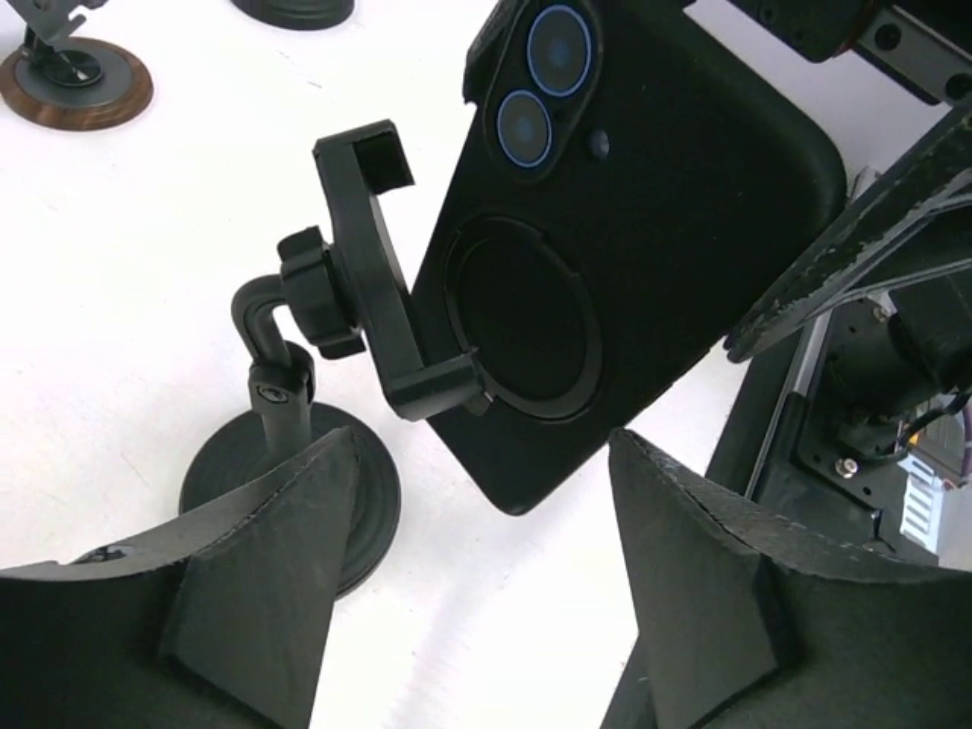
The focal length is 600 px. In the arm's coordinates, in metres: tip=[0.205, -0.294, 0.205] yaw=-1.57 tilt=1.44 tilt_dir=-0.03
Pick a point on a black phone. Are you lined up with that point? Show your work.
Black phone: at (640, 183)
Going straight down, the gripper lands at: (394, 595)
Error right in the image ≈ 0.016 m
Error up in the image ≈ 0.029 m
Image right, in the arm's axes = (cos(yaw), sin(yaw)) = (cos(-1.57), sin(-1.57)) = (0.001, -1.000)
Image up, in the arm's axes = (-sin(yaw), cos(yaw)) = (1.000, 0.001)
Move = error right × image right + error up × image up = 0.016 × (0.001, -1.000) + 0.029 × (1.000, 0.001) = (0.029, -0.016) m
Goal = tip + move = (0.205, -0.294) + (0.029, -0.016) = (0.234, -0.310) m
Distance to move = √(0.029² + (-0.016)²) = 0.033 m
Lined up (within 0.02 m)? 0.033 ≥ 0.02, so no
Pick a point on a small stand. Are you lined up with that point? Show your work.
Small stand: at (72, 84)
Going straight down, the gripper lands at: (394, 595)
Error right in the image ≈ -0.253 m
Error up in the image ≈ 0.319 m
Image right, in the arm's axes = (cos(yaw), sin(yaw)) = (cos(-1.57), sin(-1.57)) = (0.001, -1.000)
Image up, in the arm's axes = (-sin(yaw), cos(yaw)) = (1.000, 0.001)
Move = error right × image right + error up × image up = -0.253 × (0.001, -1.000) + 0.319 × (1.000, 0.001) = (0.319, 0.253) m
Goal = tip + move = (0.205, -0.294) + (0.319, 0.253) = (0.524, -0.041) m
Distance to move = √(0.319² + 0.253²) = 0.407 m
Lined up (within 0.02 m)? 0.407 ≥ 0.02, so no
